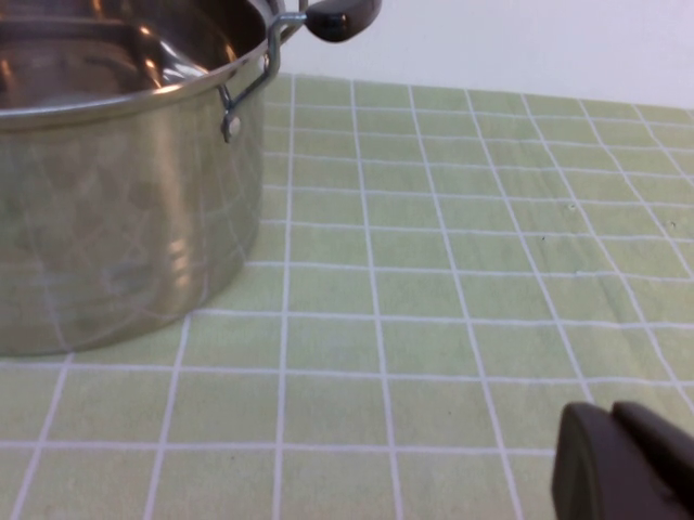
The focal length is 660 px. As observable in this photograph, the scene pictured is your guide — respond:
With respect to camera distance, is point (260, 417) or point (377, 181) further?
point (377, 181)

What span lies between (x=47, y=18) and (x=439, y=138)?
274 mm

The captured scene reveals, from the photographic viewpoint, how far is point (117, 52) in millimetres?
438

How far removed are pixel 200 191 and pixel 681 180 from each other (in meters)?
0.358

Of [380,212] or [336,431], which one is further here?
[380,212]

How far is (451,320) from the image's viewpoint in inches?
13.73

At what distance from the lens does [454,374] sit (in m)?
0.322

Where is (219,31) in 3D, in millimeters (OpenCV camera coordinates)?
(-73, -141, 386)

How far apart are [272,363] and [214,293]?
0.171ft

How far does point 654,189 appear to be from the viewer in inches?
18.27

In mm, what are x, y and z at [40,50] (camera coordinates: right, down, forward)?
(-197, -145, 430)

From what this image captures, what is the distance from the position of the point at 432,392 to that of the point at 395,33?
12.41 inches

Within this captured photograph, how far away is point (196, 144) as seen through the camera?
0.275 metres

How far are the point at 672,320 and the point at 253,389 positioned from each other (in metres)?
0.235

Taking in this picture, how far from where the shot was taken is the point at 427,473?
0.281 m

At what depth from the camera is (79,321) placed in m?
0.290

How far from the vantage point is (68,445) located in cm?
27.0

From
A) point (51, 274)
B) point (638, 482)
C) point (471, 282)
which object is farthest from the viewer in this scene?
point (471, 282)

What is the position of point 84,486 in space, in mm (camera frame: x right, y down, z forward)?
(-101, 83, 258)

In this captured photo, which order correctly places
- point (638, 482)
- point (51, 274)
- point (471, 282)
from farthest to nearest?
point (471, 282) > point (51, 274) > point (638, 482)

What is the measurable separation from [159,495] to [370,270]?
166 mm

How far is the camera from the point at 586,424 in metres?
0.106

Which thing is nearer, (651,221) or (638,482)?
(638,482)
